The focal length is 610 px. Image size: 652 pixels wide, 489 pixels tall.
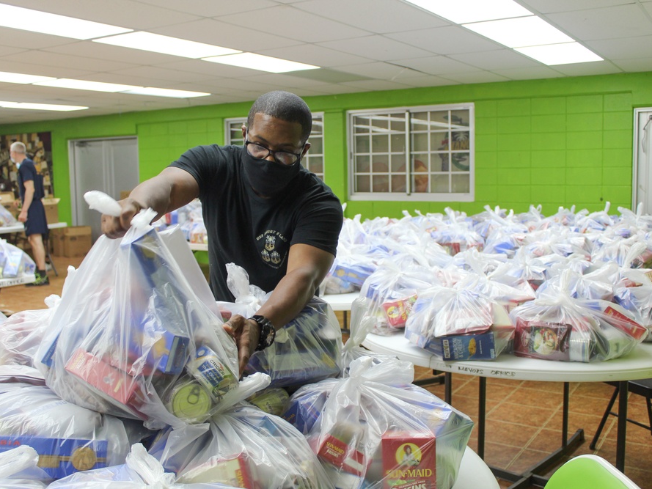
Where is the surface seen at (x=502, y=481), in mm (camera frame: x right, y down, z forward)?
(767, 1033, 2680)

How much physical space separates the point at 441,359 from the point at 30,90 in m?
7.00

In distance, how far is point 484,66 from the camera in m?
6.11

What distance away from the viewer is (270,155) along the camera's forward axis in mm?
1422

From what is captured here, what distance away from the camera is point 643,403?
3557 millimetres

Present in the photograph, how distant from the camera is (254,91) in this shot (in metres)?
7.81

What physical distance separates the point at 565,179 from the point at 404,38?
3181mm

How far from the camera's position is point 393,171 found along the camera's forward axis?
26.8ft

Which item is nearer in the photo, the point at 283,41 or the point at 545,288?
the point at 545,288

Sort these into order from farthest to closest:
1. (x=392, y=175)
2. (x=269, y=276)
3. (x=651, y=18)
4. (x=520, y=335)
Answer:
(x=392, y=175) > (x=651, y=18) > (x=520, y=335) > (x=269, y=276)

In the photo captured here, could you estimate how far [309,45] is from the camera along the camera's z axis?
4.98m

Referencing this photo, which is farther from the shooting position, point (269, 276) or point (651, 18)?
point (651, 18)

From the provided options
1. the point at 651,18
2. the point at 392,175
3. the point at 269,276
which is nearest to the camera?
the point at 269,276

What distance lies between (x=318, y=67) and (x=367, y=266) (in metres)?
3.33

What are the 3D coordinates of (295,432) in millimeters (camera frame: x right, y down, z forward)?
(-53, 325, 1058)

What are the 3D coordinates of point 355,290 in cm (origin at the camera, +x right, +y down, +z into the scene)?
(16, 25, 336)

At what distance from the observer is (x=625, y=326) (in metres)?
1.97

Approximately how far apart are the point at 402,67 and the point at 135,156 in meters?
5.96

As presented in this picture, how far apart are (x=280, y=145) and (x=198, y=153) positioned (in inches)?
12.2

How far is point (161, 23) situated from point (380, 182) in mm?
4570

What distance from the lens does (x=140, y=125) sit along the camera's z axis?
1010 cm

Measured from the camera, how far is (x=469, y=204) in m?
7.54

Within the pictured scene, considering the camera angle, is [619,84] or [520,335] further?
[619,84]
